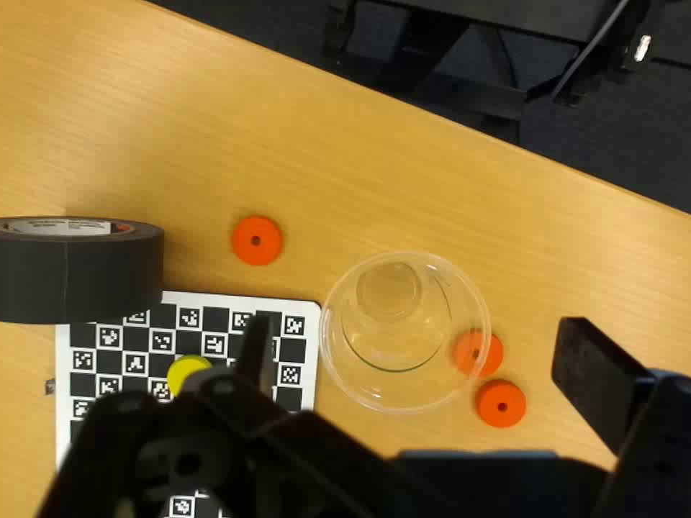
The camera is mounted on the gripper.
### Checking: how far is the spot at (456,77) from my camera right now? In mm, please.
1338 millimeters, roughly.

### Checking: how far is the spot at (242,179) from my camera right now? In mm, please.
391 millimeters, roughly.

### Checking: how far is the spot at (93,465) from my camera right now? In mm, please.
87 millimeters, roughly.

